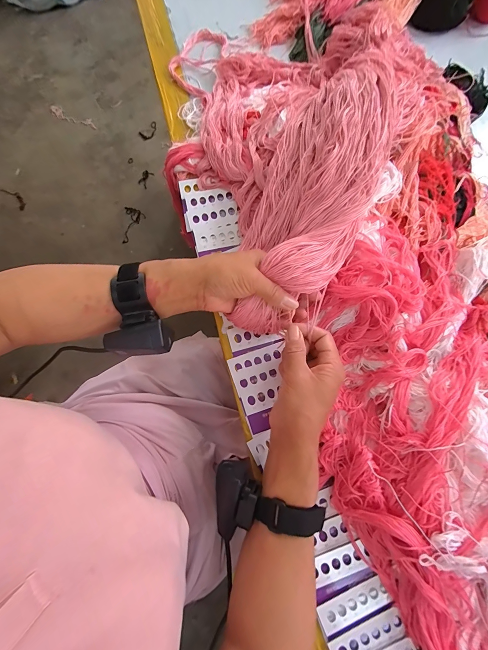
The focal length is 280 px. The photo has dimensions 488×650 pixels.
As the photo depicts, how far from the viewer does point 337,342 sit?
0.348 m

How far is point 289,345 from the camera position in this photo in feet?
1.004

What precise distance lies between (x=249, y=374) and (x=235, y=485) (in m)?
0.130

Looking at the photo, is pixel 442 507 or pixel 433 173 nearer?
pixel 442 507

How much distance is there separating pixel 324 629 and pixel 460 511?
0.195 meters

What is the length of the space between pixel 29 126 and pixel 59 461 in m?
1.770

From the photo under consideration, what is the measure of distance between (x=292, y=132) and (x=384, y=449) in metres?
0.396

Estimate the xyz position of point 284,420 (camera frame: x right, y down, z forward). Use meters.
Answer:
(0.041, 0.096, 0.278)

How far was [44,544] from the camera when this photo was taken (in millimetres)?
165

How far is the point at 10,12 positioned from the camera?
1.436 meters

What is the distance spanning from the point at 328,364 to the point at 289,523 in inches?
6.09

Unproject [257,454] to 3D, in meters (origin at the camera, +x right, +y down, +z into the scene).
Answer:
(0.017, 0.159, 0.338)

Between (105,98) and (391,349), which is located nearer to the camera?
(391,349)

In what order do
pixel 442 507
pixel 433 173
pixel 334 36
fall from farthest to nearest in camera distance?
1. pixel 334 36
2. pixel 433 173
3. pixel 442 507

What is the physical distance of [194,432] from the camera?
40.6cm

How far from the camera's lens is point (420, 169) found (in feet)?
1.181

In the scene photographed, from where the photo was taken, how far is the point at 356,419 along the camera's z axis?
32.7 centimetres

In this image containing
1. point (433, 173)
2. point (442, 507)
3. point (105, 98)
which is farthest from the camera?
point (105, 98)

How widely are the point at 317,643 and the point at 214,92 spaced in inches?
29.61

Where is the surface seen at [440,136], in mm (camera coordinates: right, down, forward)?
(259, -249, 364)

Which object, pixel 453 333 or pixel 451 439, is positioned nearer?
pixel 451 439

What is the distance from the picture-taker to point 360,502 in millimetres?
305

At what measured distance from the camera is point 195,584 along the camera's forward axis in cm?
36.7
